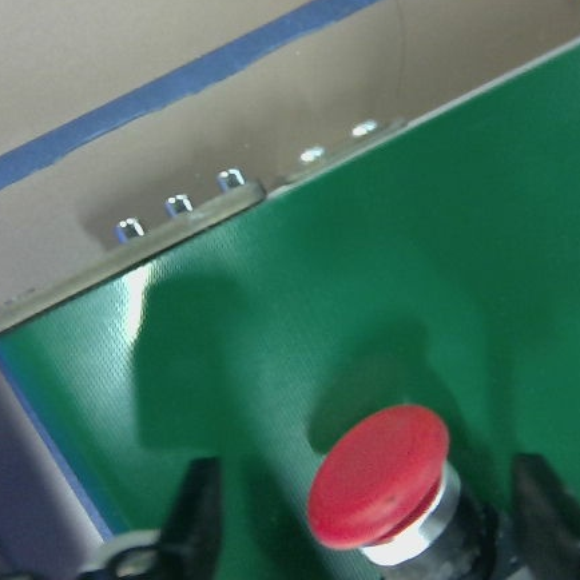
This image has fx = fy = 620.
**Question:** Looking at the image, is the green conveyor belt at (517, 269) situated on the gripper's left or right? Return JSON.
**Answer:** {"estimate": "right"}

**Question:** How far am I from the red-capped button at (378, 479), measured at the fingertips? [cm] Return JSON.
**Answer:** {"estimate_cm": 1.2}

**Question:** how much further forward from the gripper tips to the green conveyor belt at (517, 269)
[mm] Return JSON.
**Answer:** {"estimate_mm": 7}

